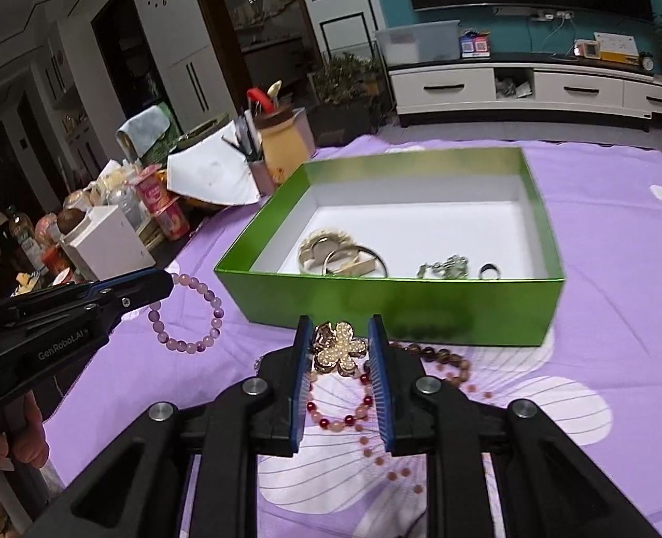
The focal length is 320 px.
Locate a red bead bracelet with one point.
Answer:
(342, 405)

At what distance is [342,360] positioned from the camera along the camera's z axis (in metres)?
0.115

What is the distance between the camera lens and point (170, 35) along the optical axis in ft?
6.663

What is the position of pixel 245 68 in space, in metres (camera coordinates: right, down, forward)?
(-0.792, -1.779, 2.381)

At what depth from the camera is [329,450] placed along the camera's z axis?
0.655 ft

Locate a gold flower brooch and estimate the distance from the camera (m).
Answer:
[340,348], 0.116 m

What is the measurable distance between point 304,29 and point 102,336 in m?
4.273

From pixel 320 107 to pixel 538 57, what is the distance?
1414 mm

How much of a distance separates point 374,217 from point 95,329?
13.02 inches

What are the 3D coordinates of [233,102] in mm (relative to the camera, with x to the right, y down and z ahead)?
(-867, -1418, 2406)

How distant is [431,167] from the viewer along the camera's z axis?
0.343 metres

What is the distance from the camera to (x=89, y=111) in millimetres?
2443

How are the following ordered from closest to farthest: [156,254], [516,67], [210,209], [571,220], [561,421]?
[561,421], [571,220], [156,254], [210,209], [516,67]

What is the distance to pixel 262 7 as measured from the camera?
118.69 inches

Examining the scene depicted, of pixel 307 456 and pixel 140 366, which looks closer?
pixel 307 456

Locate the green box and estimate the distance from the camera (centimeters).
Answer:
(399,304), 21.7 centimeters

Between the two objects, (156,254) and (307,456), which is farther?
(156,254)

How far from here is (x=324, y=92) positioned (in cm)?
183.4

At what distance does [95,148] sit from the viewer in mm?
2803

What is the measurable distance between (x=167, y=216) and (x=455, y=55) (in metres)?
1.698
